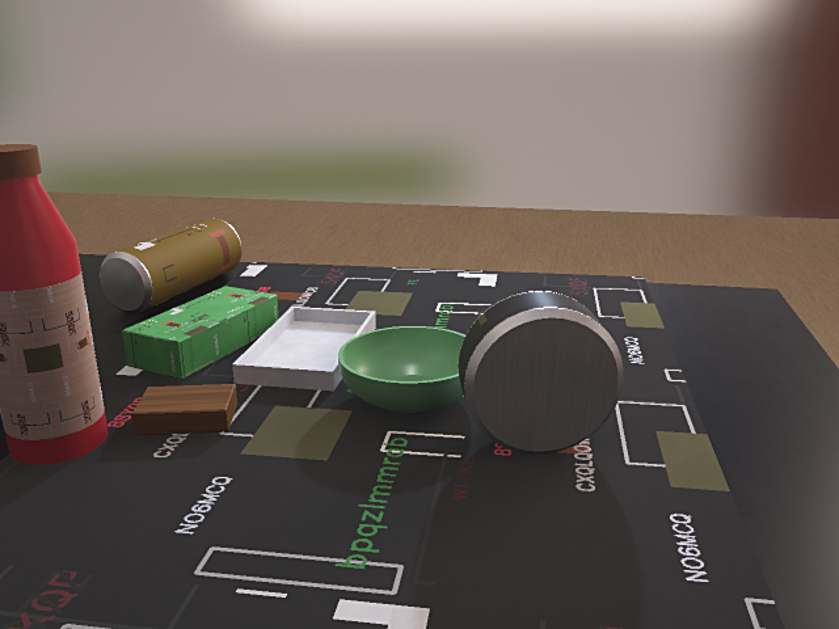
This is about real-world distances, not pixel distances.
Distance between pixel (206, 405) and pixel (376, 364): 115 millimetres
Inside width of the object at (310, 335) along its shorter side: 63 millimetres
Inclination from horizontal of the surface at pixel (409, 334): 83 degrees
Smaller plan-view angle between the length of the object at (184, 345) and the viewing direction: 27 degrees
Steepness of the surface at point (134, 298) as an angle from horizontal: 90 degrees
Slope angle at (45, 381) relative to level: 90 degrees
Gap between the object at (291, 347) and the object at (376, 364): 10 millimetres
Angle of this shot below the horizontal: 20 degrees
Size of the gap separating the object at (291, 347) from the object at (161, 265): 111 millimetres
